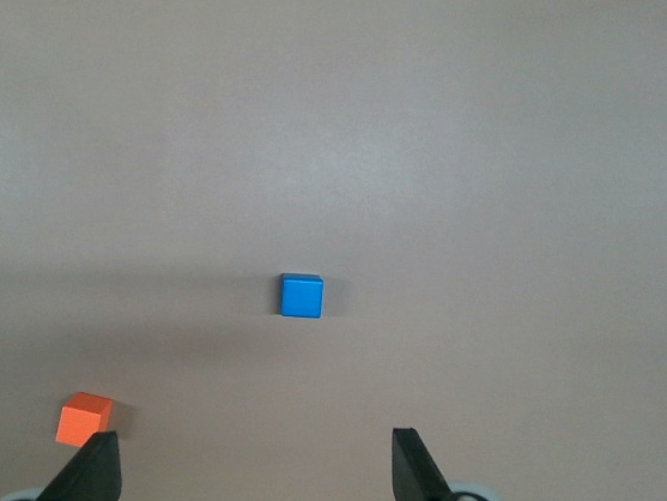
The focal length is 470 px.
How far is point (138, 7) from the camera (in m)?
0.573
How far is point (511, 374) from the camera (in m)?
0.653
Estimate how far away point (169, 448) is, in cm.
64.7
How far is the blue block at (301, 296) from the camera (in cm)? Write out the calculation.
Actual size ≈ 5.3 cm
Endpoints: (300, 317), (303, 275)
Size in pixels = √((303 - 300)² + (317 - 275)²) = 42 px
Distance from the camera = focal length × actual size / size in pixels = 470 × 5.3 / 42 = 59.3 cm
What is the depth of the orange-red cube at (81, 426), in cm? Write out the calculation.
Actual size ≈ 6.7 cm
Endpoints: (77, 446), (90, 394)
Size in pixels = √((90 - 77)² + (446 - 394)²) = 54 px
Distance from the camera = focal length × actual size / size in pixels = 470 × 6.7 / 54 = 58.3 cm
